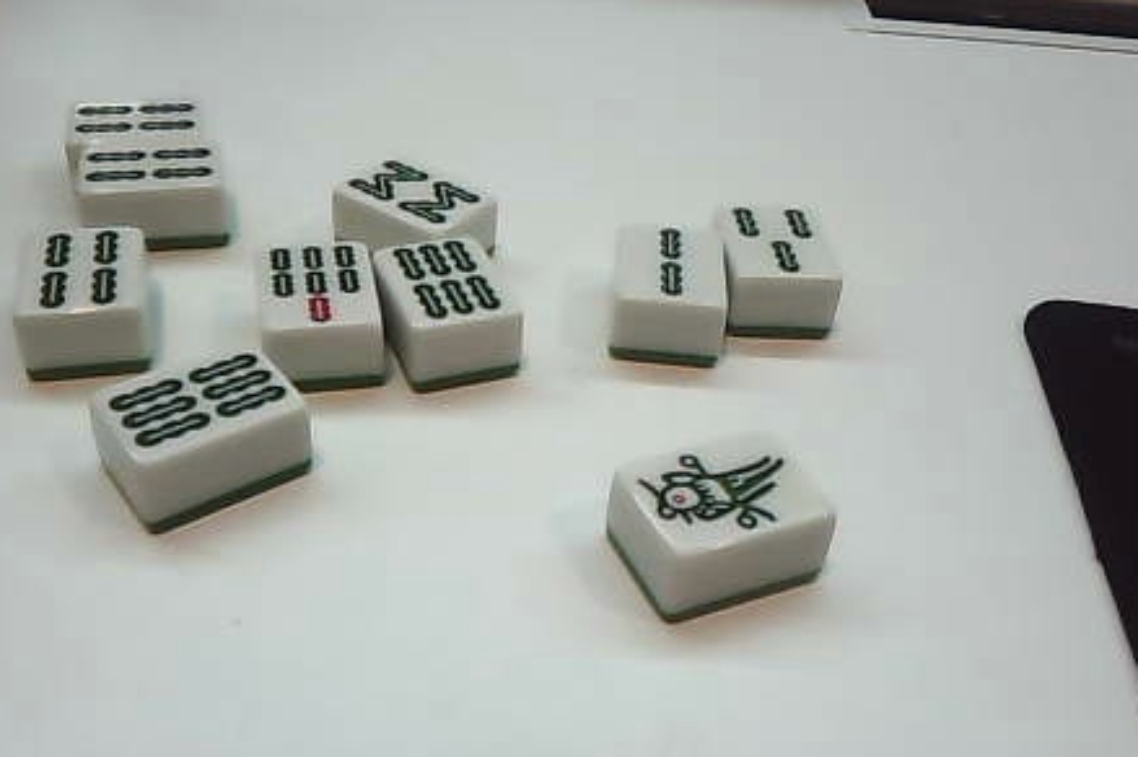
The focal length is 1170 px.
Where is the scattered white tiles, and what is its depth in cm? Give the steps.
Location: (203, 436)
Endpoints: (106, 472), (295, 395)
Apparent size = √((295 − 106)² + (472 − 395)²) = 204 px
Actual size ≈ 4.7 cm
Distance from the camera = focal length × actual size ÷ apparent size = 1170 × 4.7 ÷ 204 = 27.0 cm
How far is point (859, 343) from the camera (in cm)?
36.0
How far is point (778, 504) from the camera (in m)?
0.27
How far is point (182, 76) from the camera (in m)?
0.48
